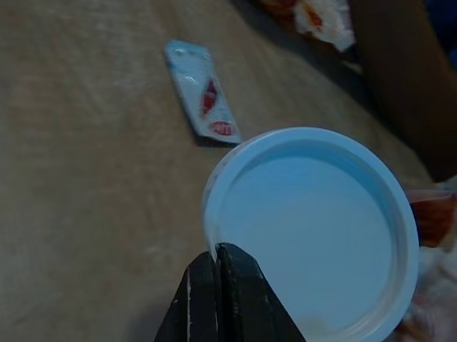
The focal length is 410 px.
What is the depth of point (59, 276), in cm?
16.2
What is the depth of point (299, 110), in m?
0.34
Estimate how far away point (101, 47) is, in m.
0.24
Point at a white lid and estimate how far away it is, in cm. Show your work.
Position in the image: (301, 197)
Edges: (239, 146), (400, 317)
Size in pixels = sqrt((400 - 239)^2 + (317 - 146)^2) = 235 px
Physical size ≈ 7.0 cm
Distance from the camera = focal length * physical size / size in pixels = 410 * 7.0 / 235 = 12.2 cm
